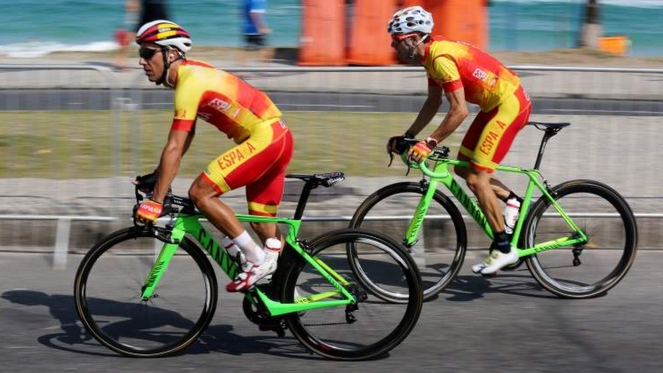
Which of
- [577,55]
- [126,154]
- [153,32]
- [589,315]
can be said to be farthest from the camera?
[577,55]

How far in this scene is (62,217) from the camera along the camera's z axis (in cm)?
796

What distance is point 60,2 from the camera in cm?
4534

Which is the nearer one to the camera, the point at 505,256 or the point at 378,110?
the point at 505,256

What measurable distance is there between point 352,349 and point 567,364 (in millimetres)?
1178

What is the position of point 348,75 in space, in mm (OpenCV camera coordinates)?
(135, -872, 8219)

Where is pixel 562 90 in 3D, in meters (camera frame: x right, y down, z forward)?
(1.93, -0.80, 8.69)

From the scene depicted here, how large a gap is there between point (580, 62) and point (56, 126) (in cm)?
1340

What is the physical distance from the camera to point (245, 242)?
573cm

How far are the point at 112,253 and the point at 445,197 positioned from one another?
2.37m

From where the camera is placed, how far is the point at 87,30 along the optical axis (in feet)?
129

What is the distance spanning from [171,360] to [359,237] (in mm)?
1250

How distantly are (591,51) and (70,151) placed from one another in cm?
1478

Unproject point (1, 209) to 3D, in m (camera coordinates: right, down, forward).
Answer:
(-2.60, 0.18, 8.21)

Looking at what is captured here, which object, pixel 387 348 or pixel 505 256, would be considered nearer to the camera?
pixel 387 348

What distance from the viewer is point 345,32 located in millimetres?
17359

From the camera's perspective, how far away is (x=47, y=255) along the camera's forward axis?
7.95 meters

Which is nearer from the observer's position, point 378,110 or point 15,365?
point 15,365

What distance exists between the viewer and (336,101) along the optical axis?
8289mm

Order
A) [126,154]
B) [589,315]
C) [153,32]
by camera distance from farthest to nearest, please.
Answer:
[126,154]
[589,315]
[153,32]

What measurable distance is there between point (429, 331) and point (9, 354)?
241 cm

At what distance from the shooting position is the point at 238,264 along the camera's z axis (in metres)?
5.82

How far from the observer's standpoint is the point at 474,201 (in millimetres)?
7152
